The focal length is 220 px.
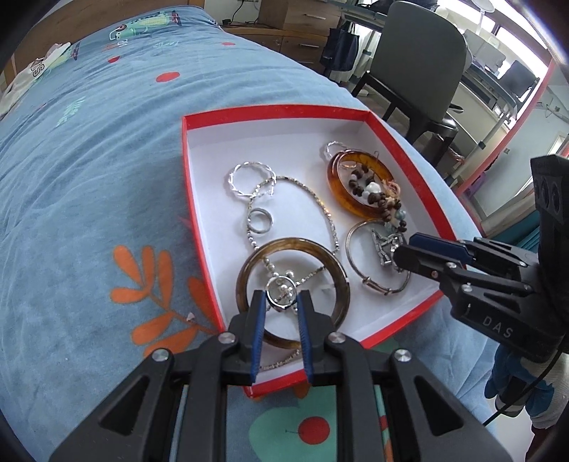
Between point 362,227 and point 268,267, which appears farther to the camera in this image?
point 362,227

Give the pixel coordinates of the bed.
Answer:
(89, 178)

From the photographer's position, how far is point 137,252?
131 mm

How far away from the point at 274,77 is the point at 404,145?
0.23 metres

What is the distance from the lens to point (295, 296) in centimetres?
14.1

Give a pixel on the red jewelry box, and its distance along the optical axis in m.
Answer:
(199,185), 0.166 m

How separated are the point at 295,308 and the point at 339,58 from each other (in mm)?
1639

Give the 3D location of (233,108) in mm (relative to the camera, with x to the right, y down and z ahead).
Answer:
(-42, -113, 161)

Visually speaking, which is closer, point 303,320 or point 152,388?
point 152,388

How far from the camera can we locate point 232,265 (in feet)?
0.47

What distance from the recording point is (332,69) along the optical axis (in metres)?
1.17

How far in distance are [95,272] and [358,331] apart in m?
0.20

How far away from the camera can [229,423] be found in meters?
0.10

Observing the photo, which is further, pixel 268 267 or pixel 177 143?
pixel 177 143

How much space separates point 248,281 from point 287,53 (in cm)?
168.8

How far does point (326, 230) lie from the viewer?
17.1 centimetres

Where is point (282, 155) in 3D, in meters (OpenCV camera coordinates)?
(0.001, -0.079, 0.196)

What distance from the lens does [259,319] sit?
9.0 cm

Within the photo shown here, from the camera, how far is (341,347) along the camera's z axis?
0.07m
